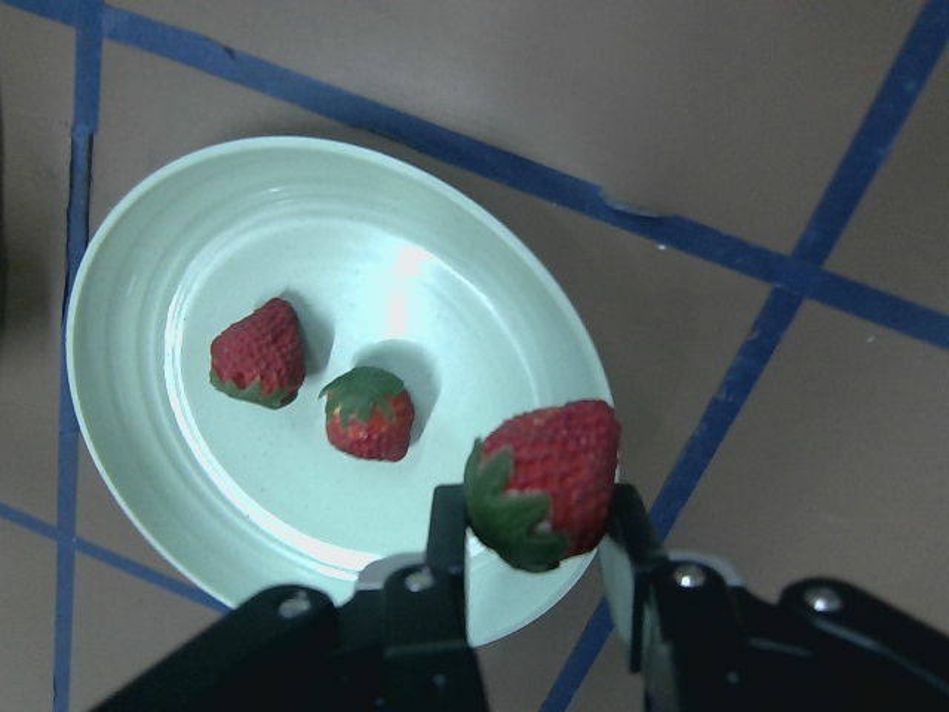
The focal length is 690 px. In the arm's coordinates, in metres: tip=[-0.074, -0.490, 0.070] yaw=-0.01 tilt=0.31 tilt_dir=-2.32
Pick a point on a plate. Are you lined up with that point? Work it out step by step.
Plate: pixel (404, 281)
Spot straight below the gripper: (536, 522)
Offset right in the picture ≈ -0.057 m
Offset up in the picture ≈ 0.028 m
Picture right, in the arm's axes = (cos(yaw), sin(yaw)) = (cos(-0.01), sin(-0.01)) = (1.000, -0.010)
Picture up, in the arm's axes = (-sin(yaw), cos(yaw)) = (0.010, 1.000)
Move = offset right * picture right + offset up * picture up = -0.057 * (1.000, -0.010) + 0.028 * (0.010, 1.000) = (-0.057, 0.029) m
Goal = tip + move = (-0.074, -0.490) + (-0.057, 0.029) = (-0.131, -0.461) m
Distance to move = sqrt((-0.057)^2 + 0.029^2) = 0.064 m
Lined up (within 0.02 m)? 0.064 >= 0.02, so no
